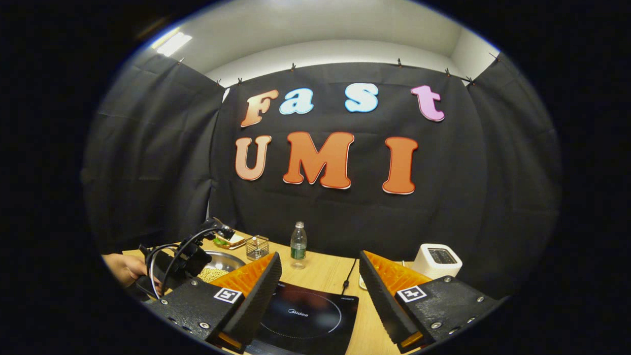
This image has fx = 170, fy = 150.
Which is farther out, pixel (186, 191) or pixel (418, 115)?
pixel (186, 191)
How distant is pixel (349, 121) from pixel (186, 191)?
104.7 centimeters
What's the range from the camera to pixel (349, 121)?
71.7 centimeters
